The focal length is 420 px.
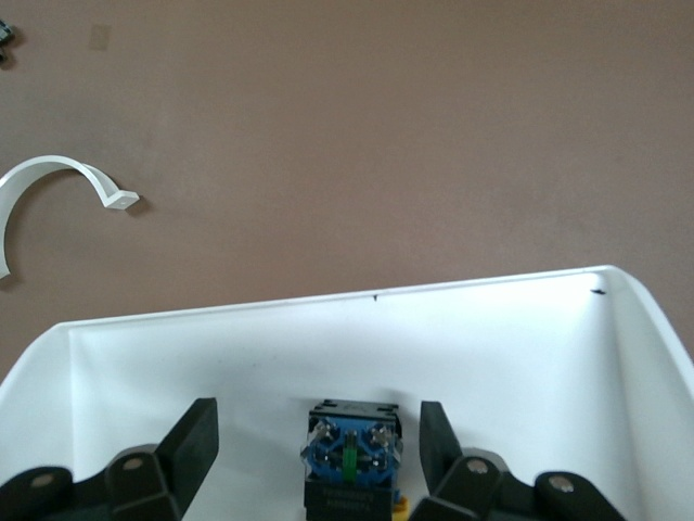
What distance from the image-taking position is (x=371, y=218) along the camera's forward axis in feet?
1.317

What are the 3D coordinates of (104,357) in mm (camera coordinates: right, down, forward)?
(-123, 48, 209)

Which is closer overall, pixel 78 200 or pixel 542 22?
pixel 542 22

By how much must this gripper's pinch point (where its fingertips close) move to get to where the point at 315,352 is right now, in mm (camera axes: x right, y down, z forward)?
(-5, -20, 24)

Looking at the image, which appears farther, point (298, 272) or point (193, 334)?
point (298, 272)

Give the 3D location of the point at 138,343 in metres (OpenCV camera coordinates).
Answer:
(-0.104, 0.040, 0.205)

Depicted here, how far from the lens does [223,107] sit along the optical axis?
43.5cm

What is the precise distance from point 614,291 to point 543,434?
0.065 metres

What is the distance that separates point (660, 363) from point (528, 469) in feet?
0.224

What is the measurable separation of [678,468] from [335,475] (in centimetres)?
11.7

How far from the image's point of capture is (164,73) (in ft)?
1.474

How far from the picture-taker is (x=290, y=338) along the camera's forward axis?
0.622 ft

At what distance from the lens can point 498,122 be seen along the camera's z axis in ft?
1.278

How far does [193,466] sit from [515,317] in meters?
0.131

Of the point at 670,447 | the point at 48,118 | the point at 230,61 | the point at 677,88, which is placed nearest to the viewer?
the point at 670,447

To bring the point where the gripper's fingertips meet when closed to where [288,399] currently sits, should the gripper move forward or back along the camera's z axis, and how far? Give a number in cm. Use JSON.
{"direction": "forward", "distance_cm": 2.7}

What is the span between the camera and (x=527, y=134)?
385 mm

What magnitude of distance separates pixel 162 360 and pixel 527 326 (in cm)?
16.8

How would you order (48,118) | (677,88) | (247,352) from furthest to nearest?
(48,118) > (677,88) > (247,352)

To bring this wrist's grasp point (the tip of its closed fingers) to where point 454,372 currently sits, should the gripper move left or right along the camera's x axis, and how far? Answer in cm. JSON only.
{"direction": "right", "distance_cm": 5.5}

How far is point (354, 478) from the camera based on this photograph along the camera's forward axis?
15.1cm

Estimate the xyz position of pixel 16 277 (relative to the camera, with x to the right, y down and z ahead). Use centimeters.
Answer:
(-36.8, 1.7, 45.9)

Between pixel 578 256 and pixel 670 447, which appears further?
pixel 578 256

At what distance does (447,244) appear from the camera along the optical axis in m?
0.388

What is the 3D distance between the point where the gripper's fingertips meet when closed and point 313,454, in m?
0.015

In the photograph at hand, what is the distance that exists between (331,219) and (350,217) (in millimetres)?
19

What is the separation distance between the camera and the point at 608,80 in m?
0.377
